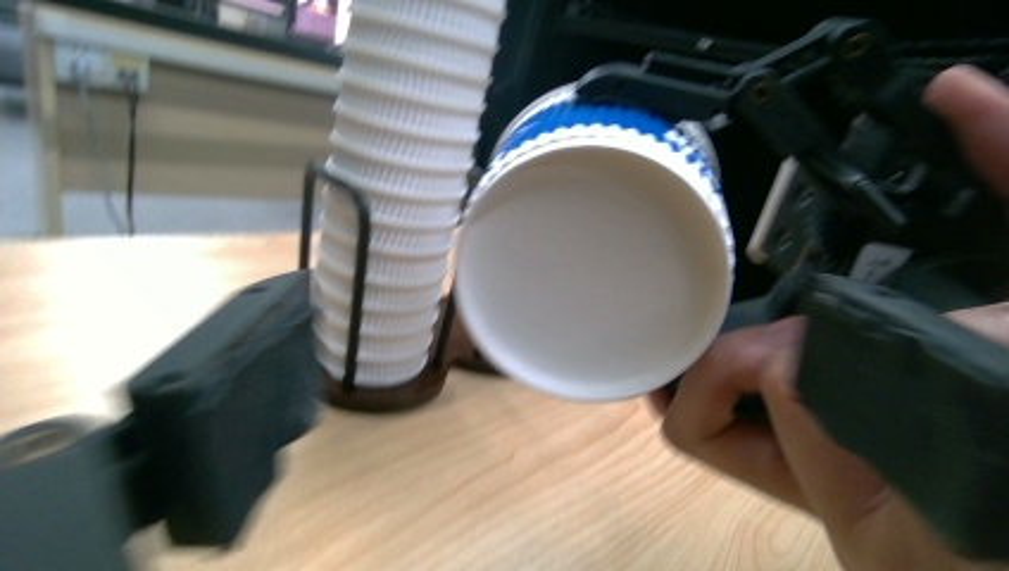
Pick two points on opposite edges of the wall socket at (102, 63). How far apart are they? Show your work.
Real span ≈ 9.0 cm
Opposite edges: (99, 89), (104, 49)
Apparent span = √((104 - 99)² + (89 - 49)²) = 40 px
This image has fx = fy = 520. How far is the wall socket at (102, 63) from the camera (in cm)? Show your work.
Distance from the camera = focal length · real span / apparent span = 520 · 9.0 / 40 = 117.0 cm
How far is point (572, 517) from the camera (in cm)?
26.6
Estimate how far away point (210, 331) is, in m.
0.069
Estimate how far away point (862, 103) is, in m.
0.140
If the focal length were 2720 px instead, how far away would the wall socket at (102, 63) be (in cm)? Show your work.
Distance from the camera = focal length · real span / apparent span = 2720 · 9.0 / 40 = 612.0 cm
